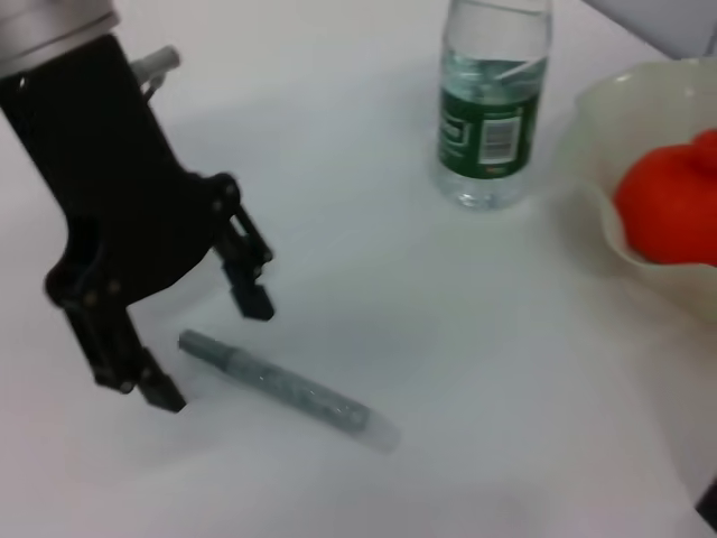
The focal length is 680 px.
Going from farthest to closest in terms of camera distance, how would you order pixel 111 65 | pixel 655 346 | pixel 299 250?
pixel 299 250
pixel 655 346
pixel 111 65

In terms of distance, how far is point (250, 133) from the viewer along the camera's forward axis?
50.5 centimetres

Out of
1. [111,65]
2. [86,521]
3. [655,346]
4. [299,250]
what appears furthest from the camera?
[299,250]

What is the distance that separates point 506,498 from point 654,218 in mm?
174

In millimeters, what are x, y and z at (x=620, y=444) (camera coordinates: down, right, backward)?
(82, 120, -323)

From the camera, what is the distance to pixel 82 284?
0.25 metres

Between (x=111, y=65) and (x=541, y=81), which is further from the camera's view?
(x=541, y=81)

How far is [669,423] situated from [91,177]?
0.917ft

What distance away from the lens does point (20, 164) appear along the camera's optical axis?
49.1 cm

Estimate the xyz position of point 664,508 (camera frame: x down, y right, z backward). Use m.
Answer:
(0.105, 0.131, -0.301)

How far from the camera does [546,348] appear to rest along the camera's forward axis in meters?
0.36

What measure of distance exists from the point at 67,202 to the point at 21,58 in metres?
0.05

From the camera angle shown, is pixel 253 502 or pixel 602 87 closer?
pixel 253 502

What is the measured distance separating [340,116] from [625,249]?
0.24 m

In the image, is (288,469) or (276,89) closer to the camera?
(288,469)

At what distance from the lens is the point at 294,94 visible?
538mm

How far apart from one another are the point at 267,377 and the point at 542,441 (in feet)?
0.46

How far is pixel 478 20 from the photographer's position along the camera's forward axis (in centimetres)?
35.4

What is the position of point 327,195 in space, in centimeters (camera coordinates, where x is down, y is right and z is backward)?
(-5.0, -2.6, -45.5)

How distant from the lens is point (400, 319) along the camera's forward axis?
1.245ft

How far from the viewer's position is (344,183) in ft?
1.52

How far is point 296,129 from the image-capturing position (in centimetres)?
50.7

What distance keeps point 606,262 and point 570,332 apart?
59 millimetres
